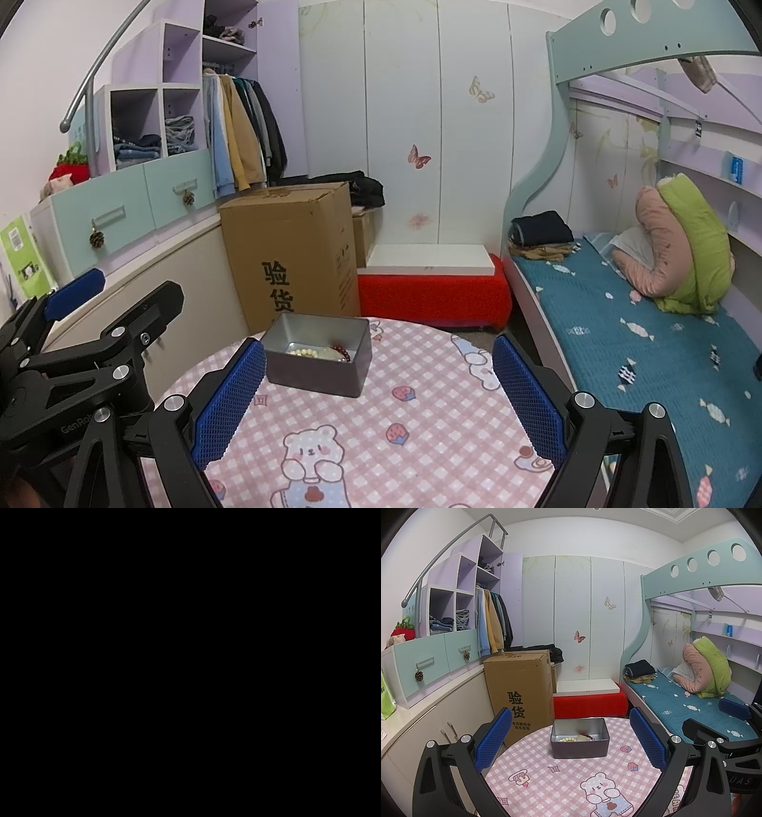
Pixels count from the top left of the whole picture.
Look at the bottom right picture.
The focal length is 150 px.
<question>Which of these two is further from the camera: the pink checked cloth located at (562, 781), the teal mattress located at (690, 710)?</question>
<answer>the teal mattress</answer>
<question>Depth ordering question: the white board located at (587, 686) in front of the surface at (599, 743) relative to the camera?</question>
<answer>no</answer>
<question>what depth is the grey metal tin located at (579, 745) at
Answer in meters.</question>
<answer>0.322 meters</answer>
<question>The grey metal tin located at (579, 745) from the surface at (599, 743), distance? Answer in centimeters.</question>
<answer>4.8 centimeters</answer>
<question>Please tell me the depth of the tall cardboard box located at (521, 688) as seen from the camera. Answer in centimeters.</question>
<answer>95.7 centimeters</answer>
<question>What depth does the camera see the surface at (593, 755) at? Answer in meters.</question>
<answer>0.335 meters</answer>
